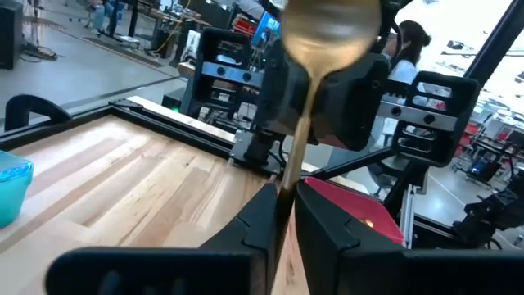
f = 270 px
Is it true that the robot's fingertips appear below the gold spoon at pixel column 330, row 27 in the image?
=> Yes.
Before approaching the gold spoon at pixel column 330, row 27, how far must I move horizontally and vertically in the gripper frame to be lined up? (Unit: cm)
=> The gripper should go 1.6cm right and 6.5cm up.
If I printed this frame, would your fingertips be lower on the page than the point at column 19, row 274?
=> No.
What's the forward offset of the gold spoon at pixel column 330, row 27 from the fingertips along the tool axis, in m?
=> Looks like 0.019m.
